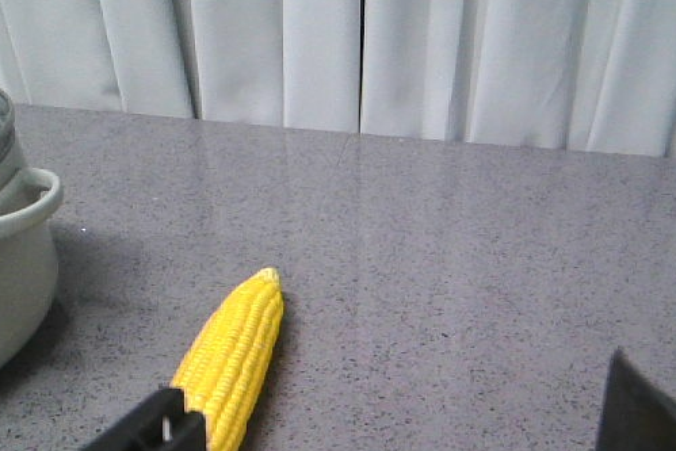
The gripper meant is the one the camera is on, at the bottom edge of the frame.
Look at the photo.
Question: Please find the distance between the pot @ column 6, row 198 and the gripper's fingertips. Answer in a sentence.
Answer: The distance from the fingertips to the pot @ column 6, row 198 is 13.6 inches.

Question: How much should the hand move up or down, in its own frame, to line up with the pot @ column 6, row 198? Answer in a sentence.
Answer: For the arm to point straight at the pot @ column 6, row 198, its up/down shift in the tool frame is 1.4 inches down.

